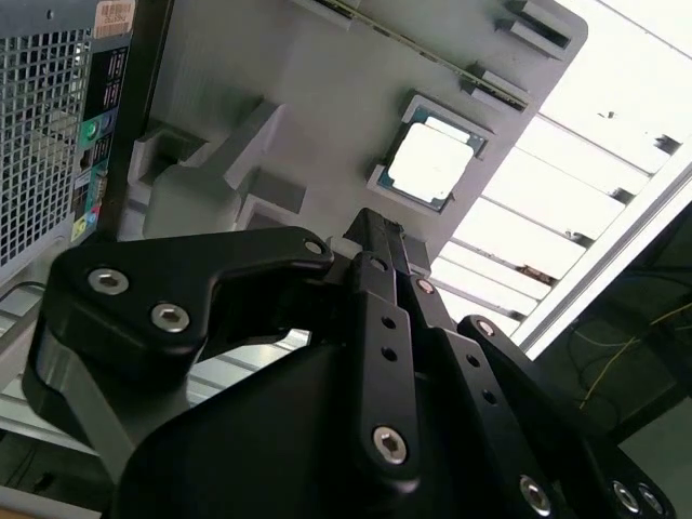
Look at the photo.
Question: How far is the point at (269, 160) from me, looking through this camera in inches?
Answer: 11.1 inches

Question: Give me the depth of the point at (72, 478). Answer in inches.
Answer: 77.6 inches

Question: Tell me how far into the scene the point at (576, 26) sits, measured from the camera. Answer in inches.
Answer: 8.7 inches

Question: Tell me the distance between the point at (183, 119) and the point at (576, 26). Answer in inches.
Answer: 9.1 inches

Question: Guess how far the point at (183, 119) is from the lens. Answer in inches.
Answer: 10.7 inches

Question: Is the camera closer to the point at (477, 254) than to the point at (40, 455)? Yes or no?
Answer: yes

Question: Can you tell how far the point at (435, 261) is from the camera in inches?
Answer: 12.9 inches

